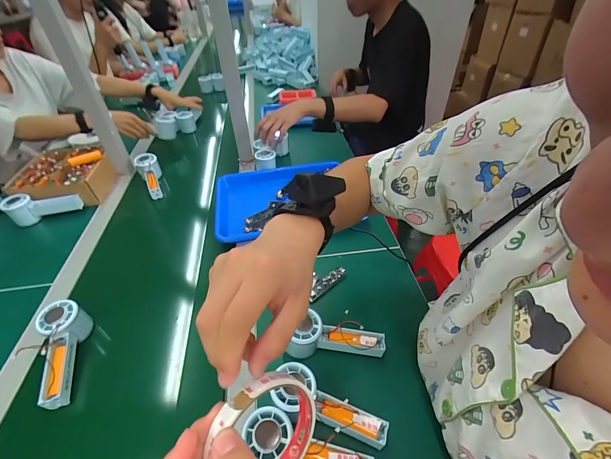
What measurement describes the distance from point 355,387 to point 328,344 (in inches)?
3.14

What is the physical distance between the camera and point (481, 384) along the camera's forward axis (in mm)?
281

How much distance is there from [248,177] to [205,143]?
1.269ft

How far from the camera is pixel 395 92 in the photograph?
1.130m

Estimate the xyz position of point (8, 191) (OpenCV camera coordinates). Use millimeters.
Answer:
(-686, -87, 702)

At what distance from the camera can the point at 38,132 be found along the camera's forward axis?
831 millimetres

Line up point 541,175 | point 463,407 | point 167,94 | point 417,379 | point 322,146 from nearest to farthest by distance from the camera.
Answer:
1. point 541,175
2. point 463,407
3. point 417,379
4. point 322,146
5. point 167,94

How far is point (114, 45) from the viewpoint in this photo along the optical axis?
1238 mm

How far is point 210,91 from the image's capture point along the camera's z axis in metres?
1.351

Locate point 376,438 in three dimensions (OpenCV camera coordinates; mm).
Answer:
(85, 250, 365)

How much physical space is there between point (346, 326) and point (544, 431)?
0.262 m

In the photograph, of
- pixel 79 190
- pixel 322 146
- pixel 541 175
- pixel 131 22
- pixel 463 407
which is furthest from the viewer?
pixel 131 22

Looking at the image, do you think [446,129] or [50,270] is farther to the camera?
[50,270]

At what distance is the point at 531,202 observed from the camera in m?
0.247

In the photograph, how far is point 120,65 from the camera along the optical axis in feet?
4.411

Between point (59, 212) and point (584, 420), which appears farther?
point (59, 212)

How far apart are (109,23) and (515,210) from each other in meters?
1.516

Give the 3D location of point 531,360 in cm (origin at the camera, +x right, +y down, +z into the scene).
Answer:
(16.7, 9.7, 22.5)

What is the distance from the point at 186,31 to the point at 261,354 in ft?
7.184

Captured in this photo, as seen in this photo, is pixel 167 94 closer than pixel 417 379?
No

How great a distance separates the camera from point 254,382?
21.7 cm

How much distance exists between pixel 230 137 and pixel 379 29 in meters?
0.751

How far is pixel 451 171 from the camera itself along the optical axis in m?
0.311
